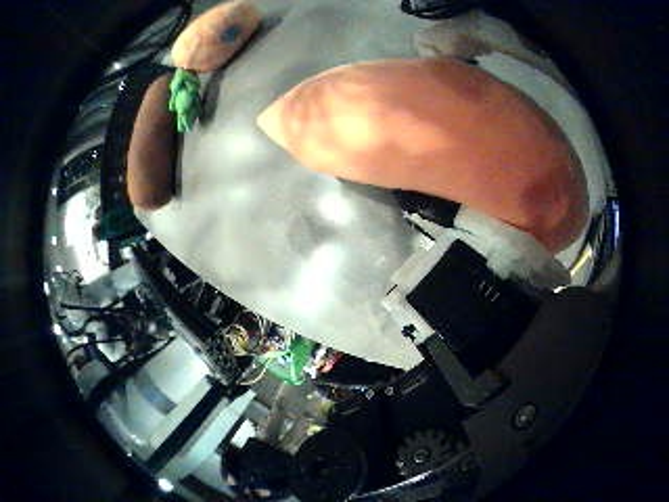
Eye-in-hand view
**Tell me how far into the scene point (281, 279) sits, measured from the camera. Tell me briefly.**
Point (281, 279) is at a depth of 153 millimetres.

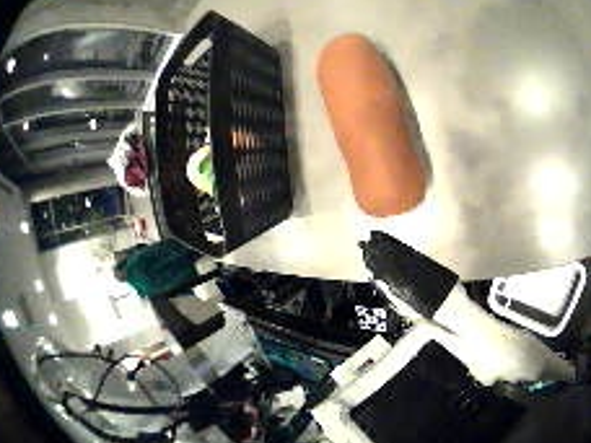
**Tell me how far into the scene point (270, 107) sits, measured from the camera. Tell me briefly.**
Point (270, 107) is at a depth of 276 millimetres.

